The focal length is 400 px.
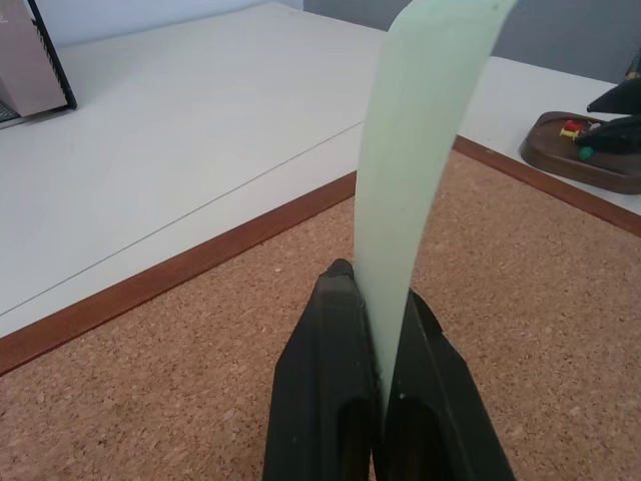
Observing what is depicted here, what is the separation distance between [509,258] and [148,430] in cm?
18.0

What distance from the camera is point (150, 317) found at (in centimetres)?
17.0

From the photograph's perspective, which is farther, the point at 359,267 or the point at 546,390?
the point at 546,390

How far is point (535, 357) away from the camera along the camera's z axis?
0.521 feet

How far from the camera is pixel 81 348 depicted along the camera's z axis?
0.159 meters

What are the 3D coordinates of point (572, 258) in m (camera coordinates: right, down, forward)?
(0.131, 0.008, 0.204)

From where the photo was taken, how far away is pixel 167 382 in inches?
5.84

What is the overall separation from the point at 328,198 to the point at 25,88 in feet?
0.900

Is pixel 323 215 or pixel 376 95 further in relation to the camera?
pixel 323 215

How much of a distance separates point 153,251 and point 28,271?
2.50 inches

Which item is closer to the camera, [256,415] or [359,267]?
[359,267]

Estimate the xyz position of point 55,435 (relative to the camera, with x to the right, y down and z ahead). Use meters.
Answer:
(-0.091, 0.066, 0.133)

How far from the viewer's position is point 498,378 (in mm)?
152

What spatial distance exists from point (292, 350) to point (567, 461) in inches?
4.74

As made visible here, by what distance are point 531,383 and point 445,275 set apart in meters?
0.060

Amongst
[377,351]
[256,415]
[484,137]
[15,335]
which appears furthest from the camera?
[484,137]

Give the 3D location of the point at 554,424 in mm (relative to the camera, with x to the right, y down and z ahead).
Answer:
(83, 64, 139)

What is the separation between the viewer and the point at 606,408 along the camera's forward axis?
0.144 meters

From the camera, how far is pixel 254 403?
0.470 feet

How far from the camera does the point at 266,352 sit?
159 mm

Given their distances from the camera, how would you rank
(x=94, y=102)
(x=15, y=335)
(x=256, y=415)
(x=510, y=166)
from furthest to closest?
1. (x=94, y=102)
2. (x=510, y=166)
3. (x=15, y=335)
4. (x=256, y=415)

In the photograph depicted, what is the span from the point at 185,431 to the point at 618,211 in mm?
257

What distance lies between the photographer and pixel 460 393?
0.060 m
